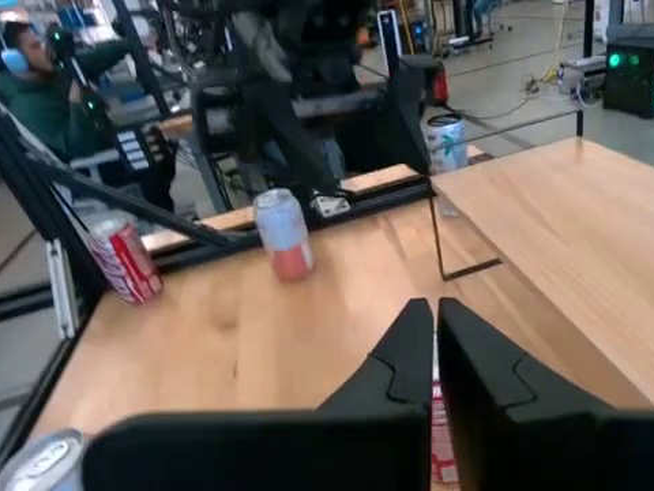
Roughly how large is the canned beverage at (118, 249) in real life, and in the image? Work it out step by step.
Actual span ≈ 13.3 cm
Opposite edges: (104, 220), (144, 302)
Apparent span = √((144 - 104)² + (302 - 220)²) = 91 px
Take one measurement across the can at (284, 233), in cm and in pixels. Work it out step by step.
Actual span ≈ 6.3 cm
Opposite edges: (262, 241), (305, 227)
Apparent span = √((305 - 262)² + (241 - 227)²) = 45 px
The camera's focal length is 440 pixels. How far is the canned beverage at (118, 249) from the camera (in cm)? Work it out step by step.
Depth = focal length × actual span / apparent span = 440 × 13.3 / 91 = 64.3 cm
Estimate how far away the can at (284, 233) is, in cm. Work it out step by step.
Depth = focal length × actual span / apparent span = 440 × 6.3 / 45 = 61.6 cm
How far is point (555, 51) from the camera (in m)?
4.502
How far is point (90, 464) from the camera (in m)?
0.037
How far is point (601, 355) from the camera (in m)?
0.259
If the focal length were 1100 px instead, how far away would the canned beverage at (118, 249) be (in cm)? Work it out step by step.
Depth = focal length × actual span / apparent span = 1100 × 13.3 / 91 = 160.8 cm
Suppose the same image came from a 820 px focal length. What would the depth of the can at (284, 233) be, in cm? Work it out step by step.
Depth = focal length × actual span / apparent span = 820 × 6.3 / 45 = 114.8 cm
